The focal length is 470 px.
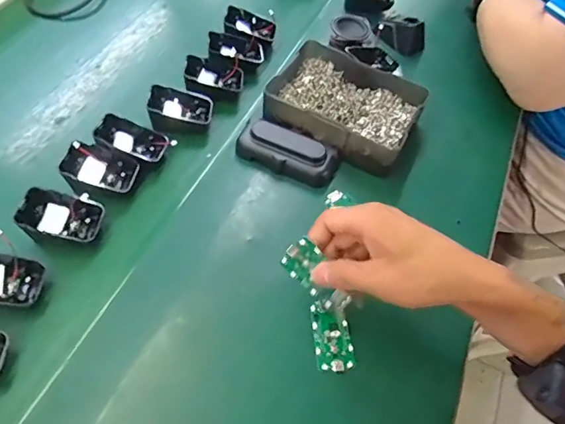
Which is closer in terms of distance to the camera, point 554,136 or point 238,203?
point 238,203

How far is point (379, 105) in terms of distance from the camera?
0.55 meters

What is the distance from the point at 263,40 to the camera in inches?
24.54

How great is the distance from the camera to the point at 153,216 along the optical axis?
1.537 feet

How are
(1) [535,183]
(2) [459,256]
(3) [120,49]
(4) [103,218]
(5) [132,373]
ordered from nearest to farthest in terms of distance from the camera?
(2) [459,256], (5) [132,373], (4) [103,218], (3) [120,49], (1) [535,183]

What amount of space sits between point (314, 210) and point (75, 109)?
0.999 feet

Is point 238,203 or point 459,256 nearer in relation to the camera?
point 459,256

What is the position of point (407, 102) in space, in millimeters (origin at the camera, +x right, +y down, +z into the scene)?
(147, -129, 558)

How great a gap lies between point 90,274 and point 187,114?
206 mm

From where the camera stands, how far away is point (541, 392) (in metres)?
0.31

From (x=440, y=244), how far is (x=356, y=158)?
0.635 ft

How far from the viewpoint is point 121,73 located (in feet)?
1.93

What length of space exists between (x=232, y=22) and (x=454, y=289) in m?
0.46

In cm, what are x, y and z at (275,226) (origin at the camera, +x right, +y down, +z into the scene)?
(-0.6, 1.4, 46.0)

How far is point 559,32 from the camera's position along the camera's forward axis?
0.50 metres

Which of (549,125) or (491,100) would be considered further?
(491,100)

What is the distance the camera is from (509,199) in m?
0.73

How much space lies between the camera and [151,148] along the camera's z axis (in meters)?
0.50

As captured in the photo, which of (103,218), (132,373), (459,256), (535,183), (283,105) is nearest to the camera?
(459,256)

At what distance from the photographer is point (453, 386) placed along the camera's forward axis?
0.39 m

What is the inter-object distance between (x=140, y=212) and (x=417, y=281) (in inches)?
10.83

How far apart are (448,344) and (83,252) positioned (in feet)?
1.10

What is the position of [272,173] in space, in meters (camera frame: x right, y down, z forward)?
(-0.011, -0.041, 0.501)
